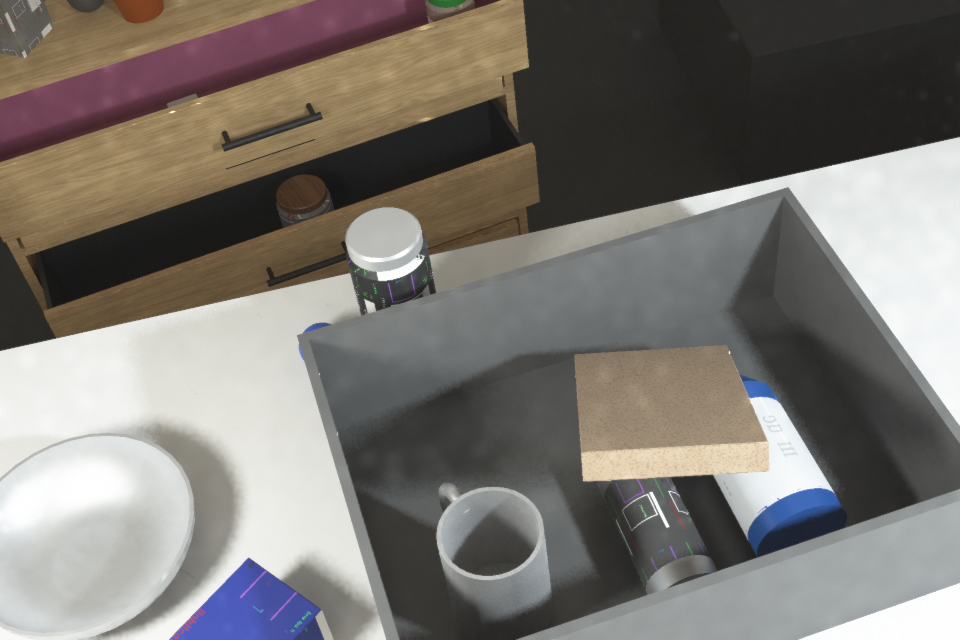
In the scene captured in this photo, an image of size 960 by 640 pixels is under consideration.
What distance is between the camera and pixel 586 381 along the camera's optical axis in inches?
36.49

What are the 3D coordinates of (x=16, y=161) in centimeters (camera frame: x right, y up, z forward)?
(-61.1, 20.9, 170.0)

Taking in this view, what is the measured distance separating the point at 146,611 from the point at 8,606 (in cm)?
10.0

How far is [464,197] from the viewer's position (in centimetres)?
206.0

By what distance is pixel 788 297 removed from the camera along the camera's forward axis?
1063mm

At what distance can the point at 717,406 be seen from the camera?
0.860 metres

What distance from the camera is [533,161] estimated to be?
2.062 m

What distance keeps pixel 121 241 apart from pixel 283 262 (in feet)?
0.961

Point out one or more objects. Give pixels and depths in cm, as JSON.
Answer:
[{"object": "mug", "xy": [492, 548], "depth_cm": 93.2}, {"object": "box", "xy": [666, 415], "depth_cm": 85.2}]

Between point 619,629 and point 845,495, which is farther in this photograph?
point 845,495

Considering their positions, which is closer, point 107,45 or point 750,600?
point 750,600

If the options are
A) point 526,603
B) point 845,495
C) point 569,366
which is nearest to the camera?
point 526,603

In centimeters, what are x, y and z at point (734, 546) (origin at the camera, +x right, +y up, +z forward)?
(18.6, -16.6, 94.2)

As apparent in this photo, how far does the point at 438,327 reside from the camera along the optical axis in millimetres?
994

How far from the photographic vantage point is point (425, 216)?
205.6 centimetres

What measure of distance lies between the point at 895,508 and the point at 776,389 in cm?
13.5

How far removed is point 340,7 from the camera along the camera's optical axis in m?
1.941

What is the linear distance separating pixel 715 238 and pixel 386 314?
26.8cm
